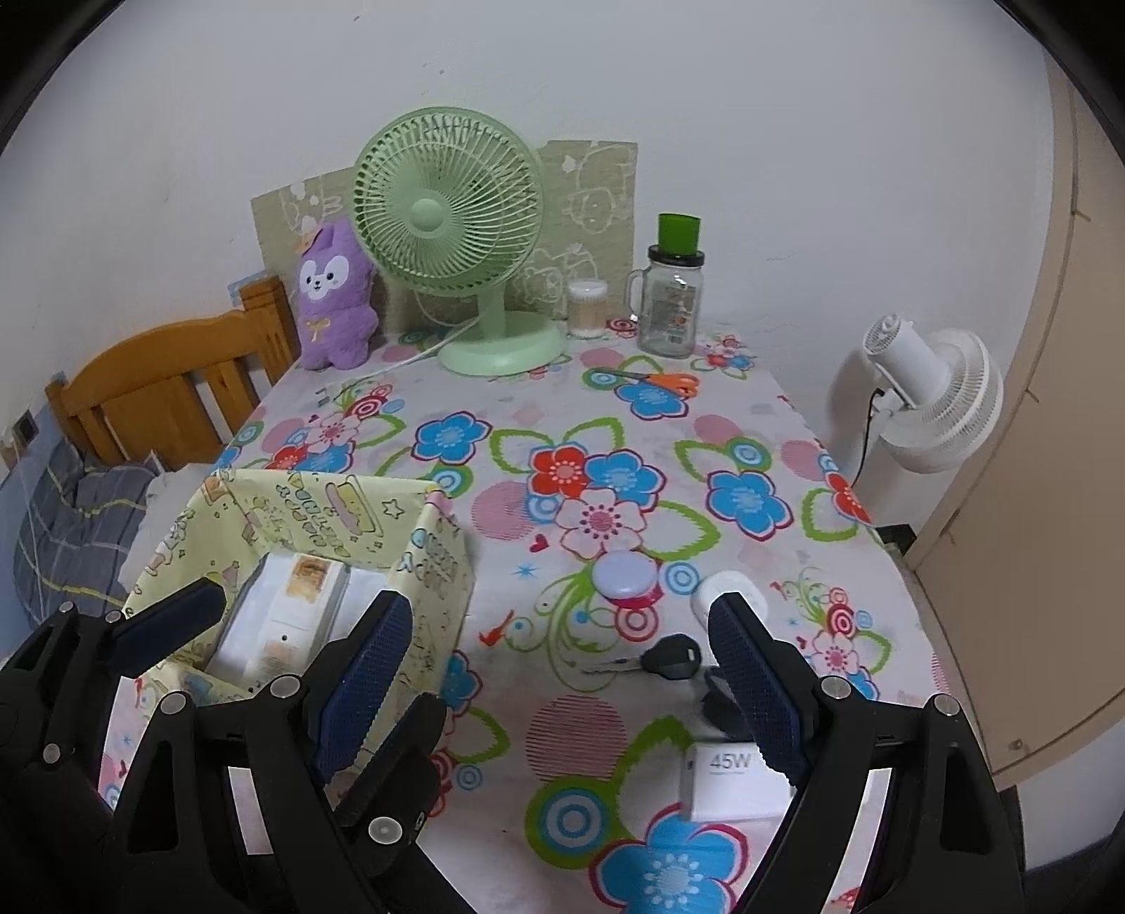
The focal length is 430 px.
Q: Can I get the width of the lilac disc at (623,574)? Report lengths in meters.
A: 0.045 meters
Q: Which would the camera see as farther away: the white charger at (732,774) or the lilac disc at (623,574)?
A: the lilac disc
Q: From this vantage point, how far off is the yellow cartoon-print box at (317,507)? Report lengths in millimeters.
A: 255 millimeters
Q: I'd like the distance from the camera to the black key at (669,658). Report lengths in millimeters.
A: 249 millimeters
